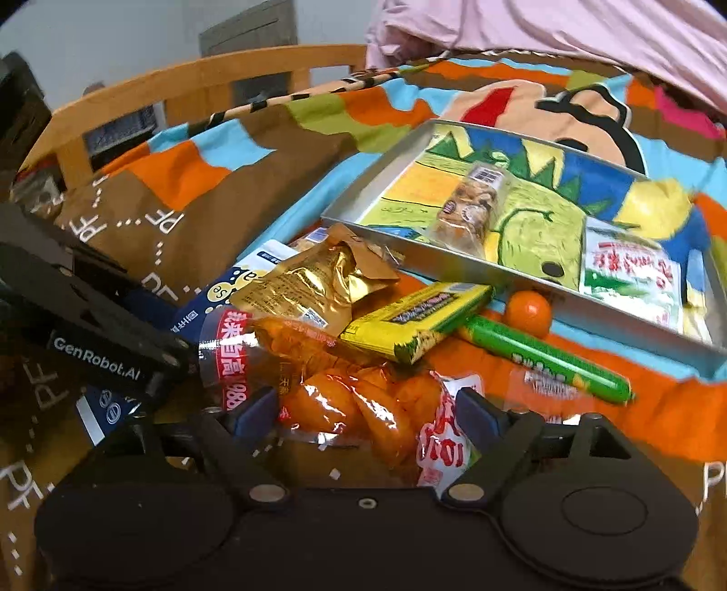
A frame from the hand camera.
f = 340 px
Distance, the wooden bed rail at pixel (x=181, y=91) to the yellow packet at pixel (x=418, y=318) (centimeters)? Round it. 51 cm
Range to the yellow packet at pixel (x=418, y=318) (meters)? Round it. 0.18 m
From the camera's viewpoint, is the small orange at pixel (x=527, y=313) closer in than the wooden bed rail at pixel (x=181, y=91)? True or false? True
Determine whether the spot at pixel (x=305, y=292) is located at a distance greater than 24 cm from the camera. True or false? False
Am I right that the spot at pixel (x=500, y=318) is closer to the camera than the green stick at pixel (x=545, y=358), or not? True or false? False
